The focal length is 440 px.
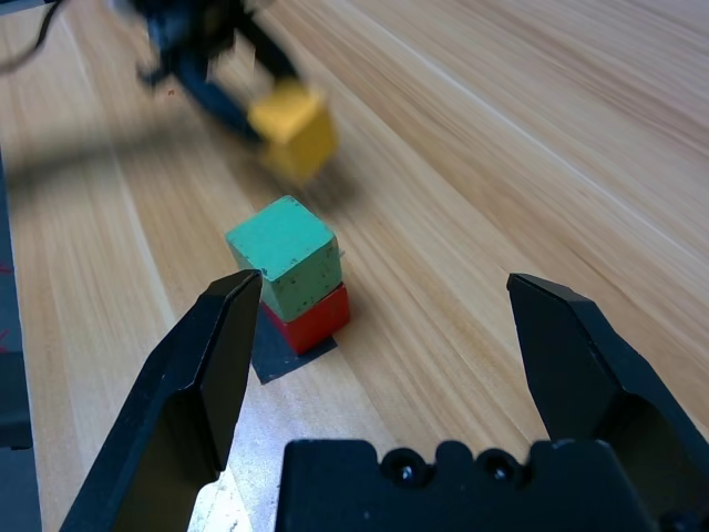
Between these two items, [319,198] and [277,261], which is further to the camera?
[319,198]

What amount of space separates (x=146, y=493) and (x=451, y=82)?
1.402 ft

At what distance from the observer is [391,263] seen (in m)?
0.296

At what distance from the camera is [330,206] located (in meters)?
0.333

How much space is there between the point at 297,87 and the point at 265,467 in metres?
0.228

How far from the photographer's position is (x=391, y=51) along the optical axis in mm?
456

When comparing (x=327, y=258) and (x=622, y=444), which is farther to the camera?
(x=327, y=258)

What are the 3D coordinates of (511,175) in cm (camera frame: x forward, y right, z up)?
(33.8, 12.6, 7.0)

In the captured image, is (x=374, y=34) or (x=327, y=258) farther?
(x=374, y=34)

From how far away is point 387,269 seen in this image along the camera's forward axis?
293 millimetres

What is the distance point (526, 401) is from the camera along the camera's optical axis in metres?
0.232

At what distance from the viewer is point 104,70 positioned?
48.1 cm

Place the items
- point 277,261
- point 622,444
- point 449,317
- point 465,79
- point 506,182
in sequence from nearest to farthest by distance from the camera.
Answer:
point 622,444
point 277,261
point 449,317
point 506,182
point 465,79

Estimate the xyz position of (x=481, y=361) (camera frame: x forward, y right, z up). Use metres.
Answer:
(0.247, 0.075, -0.055)

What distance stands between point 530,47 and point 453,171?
19.8 cm

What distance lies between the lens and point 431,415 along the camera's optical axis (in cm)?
23.2

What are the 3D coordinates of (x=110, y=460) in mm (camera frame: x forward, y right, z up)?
(67, -37, -30)

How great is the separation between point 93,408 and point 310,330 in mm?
133

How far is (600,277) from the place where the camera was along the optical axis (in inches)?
10.84

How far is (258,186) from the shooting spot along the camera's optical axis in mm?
347

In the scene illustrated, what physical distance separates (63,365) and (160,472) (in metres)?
0.244

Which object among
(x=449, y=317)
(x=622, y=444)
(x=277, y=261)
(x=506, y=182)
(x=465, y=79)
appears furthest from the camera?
(x=465, y=79)

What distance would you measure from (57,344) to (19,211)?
0.493 feet
